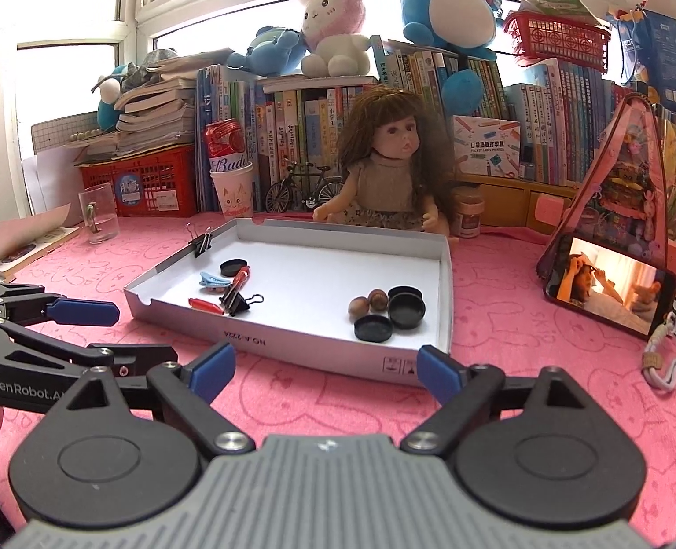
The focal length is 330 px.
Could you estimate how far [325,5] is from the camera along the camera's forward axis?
0.49 meters

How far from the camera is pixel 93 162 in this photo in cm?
61.4

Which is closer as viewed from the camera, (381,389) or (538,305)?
(381,389)

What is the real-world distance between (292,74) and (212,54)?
180 millimetres

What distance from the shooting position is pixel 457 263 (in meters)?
0.41

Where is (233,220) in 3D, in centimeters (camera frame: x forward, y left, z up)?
(46.2, 15.4, 7.9)

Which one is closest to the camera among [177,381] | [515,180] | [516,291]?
[177,381]

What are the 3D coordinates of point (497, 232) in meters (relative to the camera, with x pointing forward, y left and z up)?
(0.499, -0.265, 0.068)

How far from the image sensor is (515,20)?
0.39 metres

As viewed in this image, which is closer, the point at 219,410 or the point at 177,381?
the point at 177,381

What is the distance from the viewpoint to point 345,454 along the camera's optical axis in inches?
2.09

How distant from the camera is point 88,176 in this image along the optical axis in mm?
637

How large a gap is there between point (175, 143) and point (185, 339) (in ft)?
1.48

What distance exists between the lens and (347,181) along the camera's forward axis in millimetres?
495

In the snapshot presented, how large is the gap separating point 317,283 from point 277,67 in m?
0.47

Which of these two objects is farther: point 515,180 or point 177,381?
point 515,180

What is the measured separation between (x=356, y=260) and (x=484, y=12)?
536mm

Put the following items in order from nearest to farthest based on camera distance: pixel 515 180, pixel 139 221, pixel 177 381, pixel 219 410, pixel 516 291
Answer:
pixel 177 381 → pixel 219 410 → pixel 516 291 → pixel 515 180 → pixel 139 221

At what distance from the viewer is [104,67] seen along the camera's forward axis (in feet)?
2.08

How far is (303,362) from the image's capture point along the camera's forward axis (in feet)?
0.79

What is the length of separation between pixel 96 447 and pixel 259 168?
614 mm

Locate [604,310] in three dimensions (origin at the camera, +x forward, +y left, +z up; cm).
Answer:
(27.0, -29.2, -4.1)

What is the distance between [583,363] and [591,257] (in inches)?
5.10
